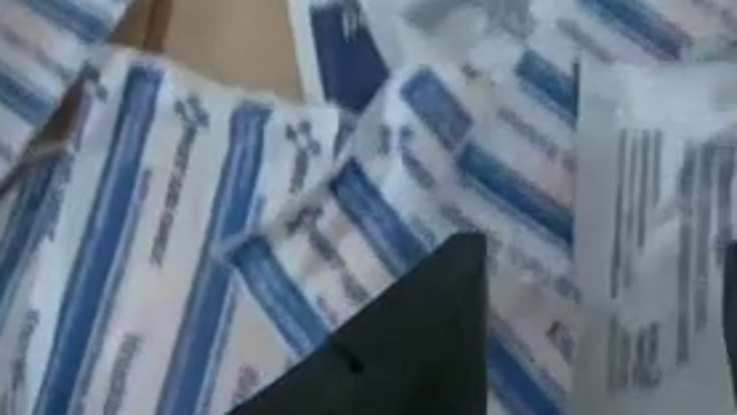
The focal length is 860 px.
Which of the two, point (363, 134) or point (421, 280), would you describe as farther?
point (363, 134)

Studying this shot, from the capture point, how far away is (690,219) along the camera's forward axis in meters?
0.12

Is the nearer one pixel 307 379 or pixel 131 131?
pixel 307 379

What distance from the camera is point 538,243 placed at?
5.01 inches

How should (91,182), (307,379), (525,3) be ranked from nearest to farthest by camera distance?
(307,379) < (525,3) < (91,182)

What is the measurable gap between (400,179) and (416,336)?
5.8 centimetres

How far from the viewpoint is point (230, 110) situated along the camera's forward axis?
0.14 meters

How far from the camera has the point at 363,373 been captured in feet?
0.24

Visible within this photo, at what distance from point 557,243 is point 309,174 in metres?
0.04

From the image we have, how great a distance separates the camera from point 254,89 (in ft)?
0.49

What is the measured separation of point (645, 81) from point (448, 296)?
58 millimetres

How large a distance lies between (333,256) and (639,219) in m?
0.05

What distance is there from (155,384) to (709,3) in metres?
0.10

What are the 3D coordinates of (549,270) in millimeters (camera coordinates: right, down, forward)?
(27, 9, 127)

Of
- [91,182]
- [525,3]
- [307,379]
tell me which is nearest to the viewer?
[307,379]

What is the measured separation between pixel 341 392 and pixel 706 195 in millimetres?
77

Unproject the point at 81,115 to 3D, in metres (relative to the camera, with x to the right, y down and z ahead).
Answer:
(-0.046, -0.015, 0.151)

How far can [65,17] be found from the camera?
154mm

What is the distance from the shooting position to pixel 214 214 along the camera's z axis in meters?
0.14

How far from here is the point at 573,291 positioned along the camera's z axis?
126 mm

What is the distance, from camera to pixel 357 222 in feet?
0.45

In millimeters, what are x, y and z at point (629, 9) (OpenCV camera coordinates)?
(40, -31, 127)
